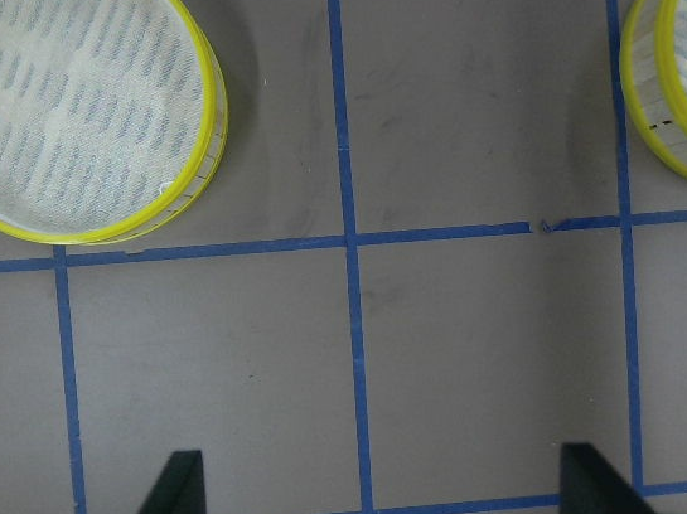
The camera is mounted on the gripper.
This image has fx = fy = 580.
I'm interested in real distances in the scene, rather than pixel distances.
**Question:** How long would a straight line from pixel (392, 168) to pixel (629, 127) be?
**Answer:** Measured in 3D, the distance from pixel (392, 168) to pixel (629, 127) is 20.7 centimeters.

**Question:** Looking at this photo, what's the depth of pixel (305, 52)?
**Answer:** From the viewpoint of this photo, pixel (305, 52) is 48.2 centimeters away.

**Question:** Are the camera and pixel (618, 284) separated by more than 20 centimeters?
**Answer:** Yes

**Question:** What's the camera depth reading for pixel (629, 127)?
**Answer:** Pixel (629, 127) appears at a camera distance of 49.8 centimeters.

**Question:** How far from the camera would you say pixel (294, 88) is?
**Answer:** The picture puts pixel (294, 88) at a depth of 48.4 centimeters.

